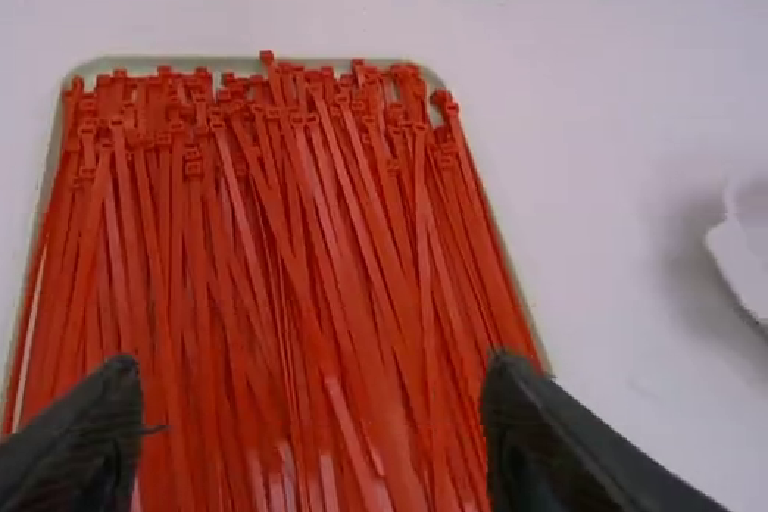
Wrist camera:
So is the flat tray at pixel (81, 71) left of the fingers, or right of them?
Left
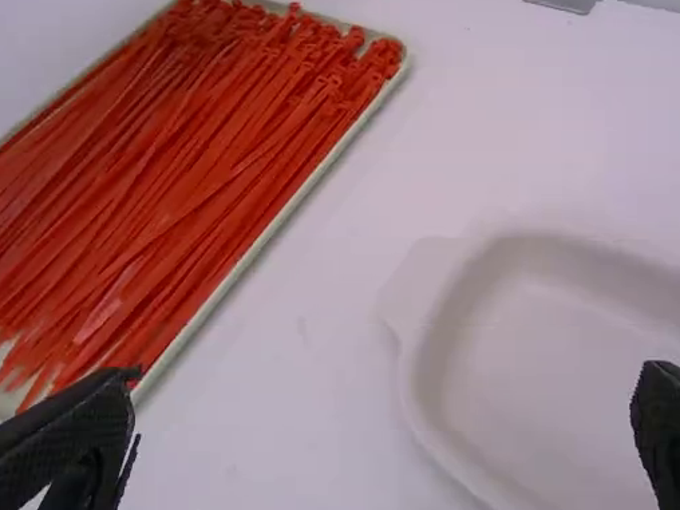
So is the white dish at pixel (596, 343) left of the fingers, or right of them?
Right
